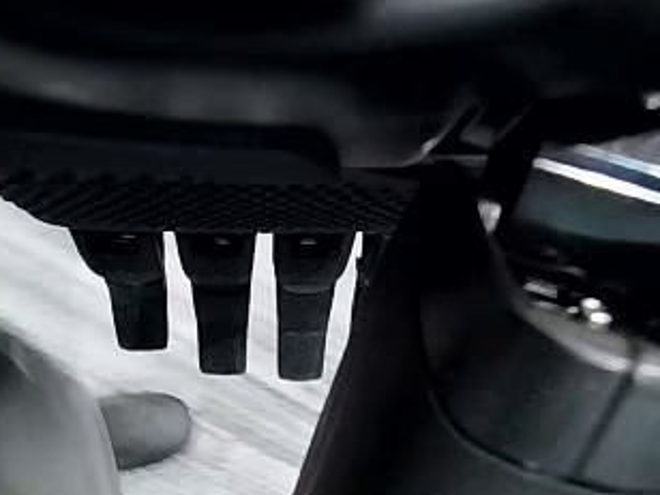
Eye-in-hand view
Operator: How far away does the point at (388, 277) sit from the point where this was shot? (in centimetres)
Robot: 6.1 centimetres
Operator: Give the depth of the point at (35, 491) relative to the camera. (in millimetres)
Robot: 75 millimetres
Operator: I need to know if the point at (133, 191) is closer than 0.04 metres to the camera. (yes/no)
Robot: no
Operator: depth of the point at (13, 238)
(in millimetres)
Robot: 534 millimetres
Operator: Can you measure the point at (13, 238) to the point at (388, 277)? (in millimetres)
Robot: 545 millimetres
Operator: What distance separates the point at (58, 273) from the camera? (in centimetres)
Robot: 54.5 centimetres
